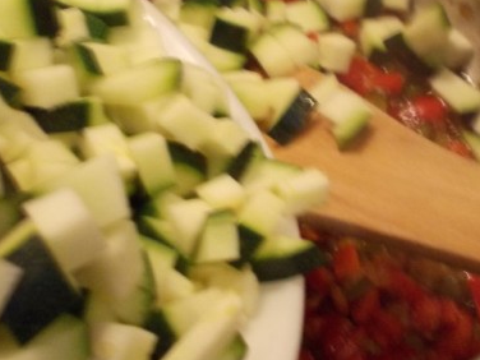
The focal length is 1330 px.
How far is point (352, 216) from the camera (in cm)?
29.7
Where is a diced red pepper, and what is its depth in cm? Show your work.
Location: (372, 78)
Edges: (341, 73), (404, 86)
Size in the image = sqrt((404 - 341)^2 + (86 - 73)^2) = 64 px
Real size ≈ 1.8 cm
Depth = focal length * real size / size in the image = 1330 * 1.8 / 64 = 37.4 cm
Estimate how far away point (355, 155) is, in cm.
31.1
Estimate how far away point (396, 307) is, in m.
0.334
